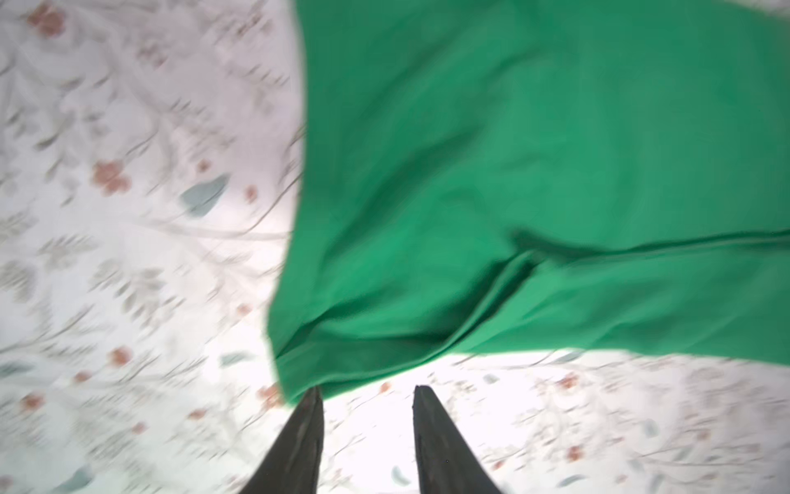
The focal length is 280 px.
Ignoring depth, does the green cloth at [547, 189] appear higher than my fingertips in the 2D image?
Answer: yes
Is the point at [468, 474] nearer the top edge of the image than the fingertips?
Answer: no
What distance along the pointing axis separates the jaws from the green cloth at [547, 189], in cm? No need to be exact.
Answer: 13
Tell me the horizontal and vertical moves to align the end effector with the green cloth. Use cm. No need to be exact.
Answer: right by 12, up by 3
